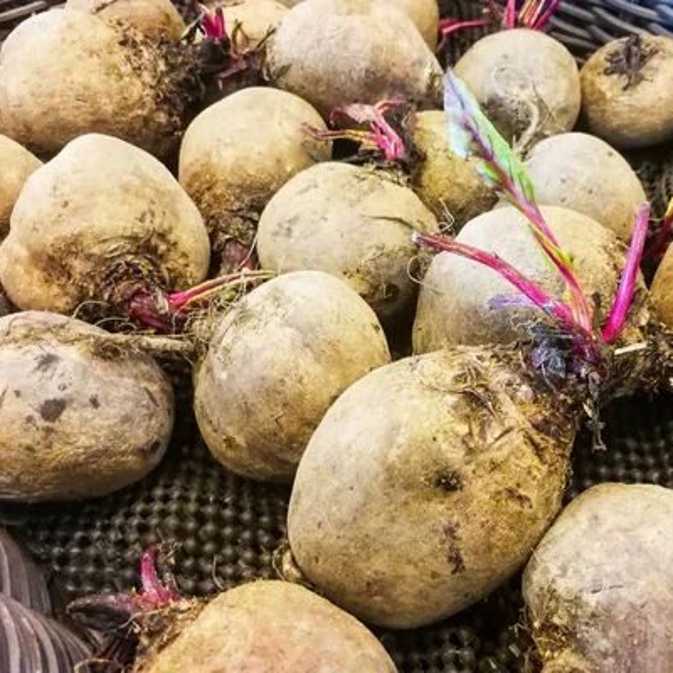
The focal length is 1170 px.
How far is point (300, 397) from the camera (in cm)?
36.2
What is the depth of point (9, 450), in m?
0.366
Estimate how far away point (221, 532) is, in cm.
38.3
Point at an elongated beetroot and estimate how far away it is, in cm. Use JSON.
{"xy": [460, 433], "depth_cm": 32.1}
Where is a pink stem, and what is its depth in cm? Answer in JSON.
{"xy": [519, 283], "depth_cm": 33.5}
